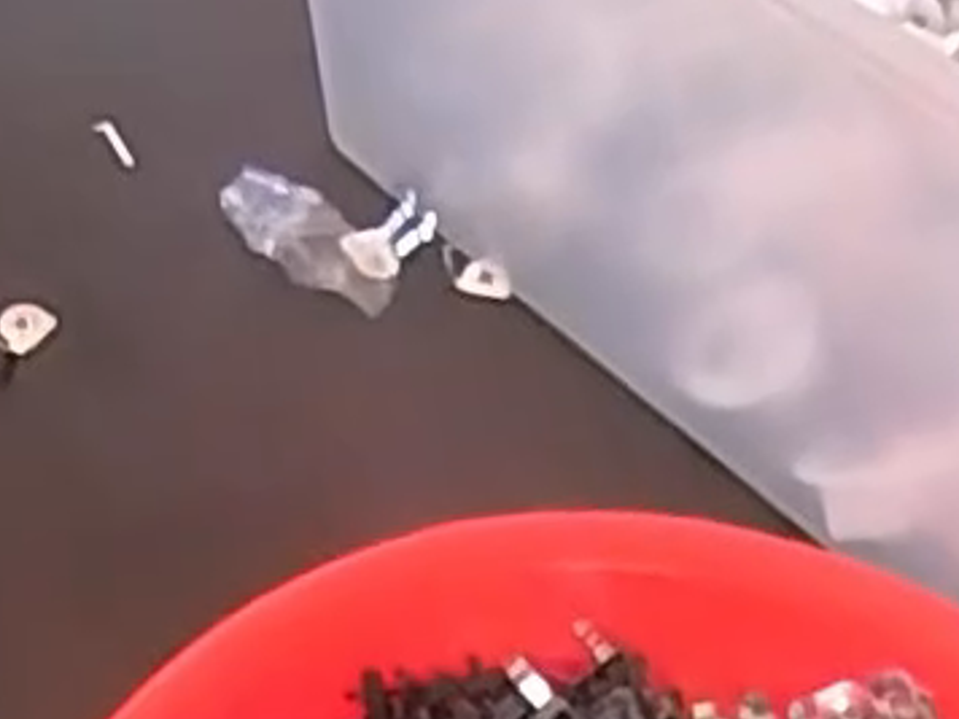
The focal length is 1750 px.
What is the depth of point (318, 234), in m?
0.41
